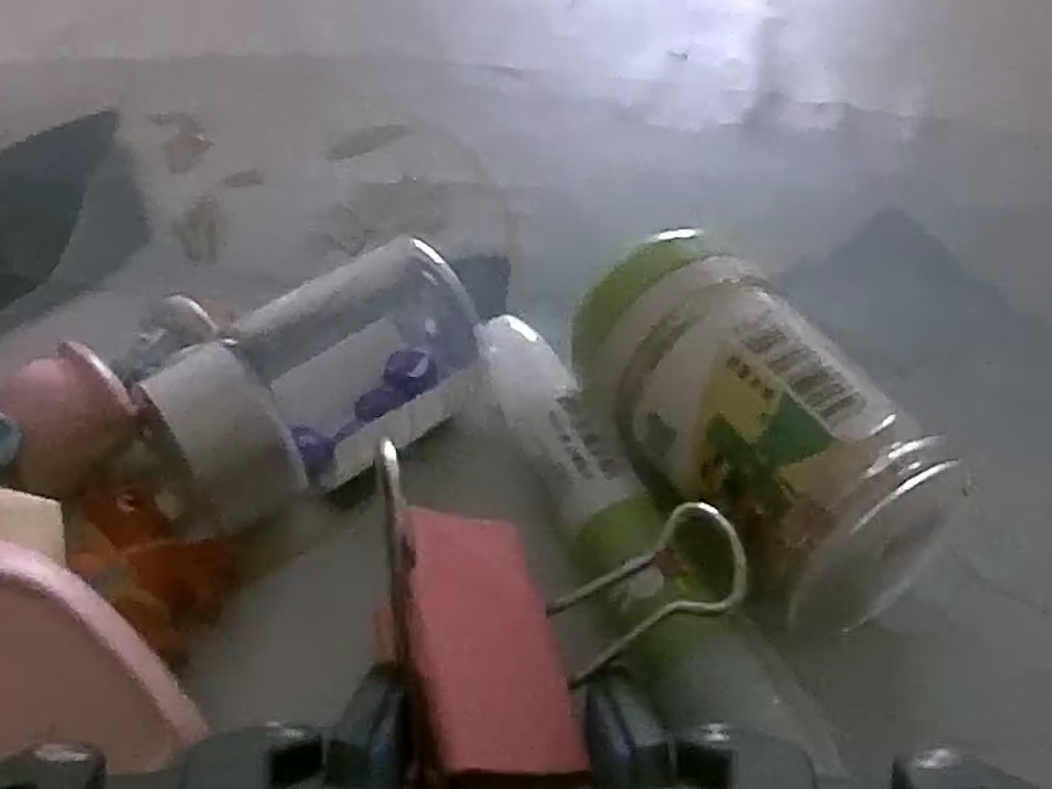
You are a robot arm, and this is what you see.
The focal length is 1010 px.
For someone standing opposite the camera and facing it, is the pink binder clip to their right or left of the green-lidded jar?
1. right 2. left
-> 1
If y increases upward from the bottom of the image, is the y of the green-lidded jar minus the y of the pink binder clip positive or negative?
1. negative 2. positive
-> 2
Reading the scene right to left like a line of text, which comes first, the pink binder clip or the green-lidded jar?
1. the pink binder clip 2. the green-lidded jar
-> 2
